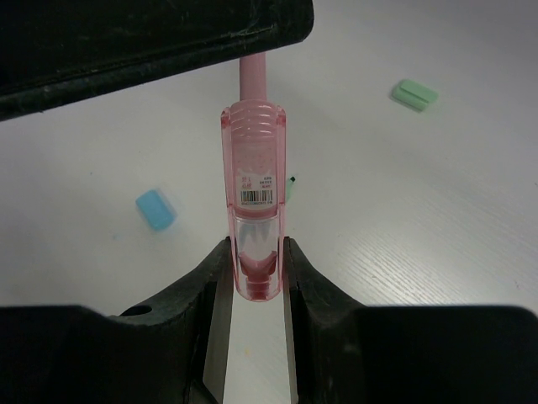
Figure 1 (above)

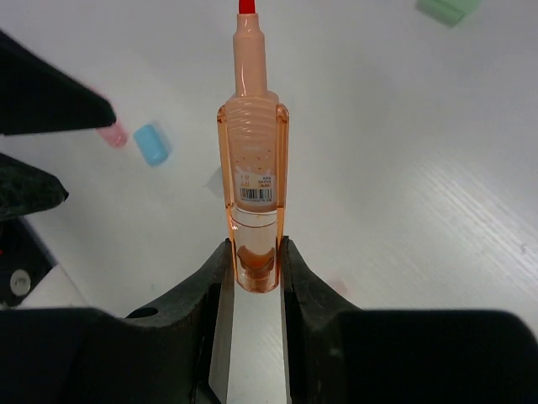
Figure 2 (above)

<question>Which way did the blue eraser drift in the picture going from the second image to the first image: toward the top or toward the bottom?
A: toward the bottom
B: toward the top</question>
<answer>A: toward the bottom</answer>
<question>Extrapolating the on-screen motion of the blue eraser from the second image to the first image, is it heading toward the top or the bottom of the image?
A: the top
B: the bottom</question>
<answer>B: the bottom</answer>
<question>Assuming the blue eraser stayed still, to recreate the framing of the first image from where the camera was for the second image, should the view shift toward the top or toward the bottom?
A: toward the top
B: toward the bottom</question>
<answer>A: toward the top</answer>
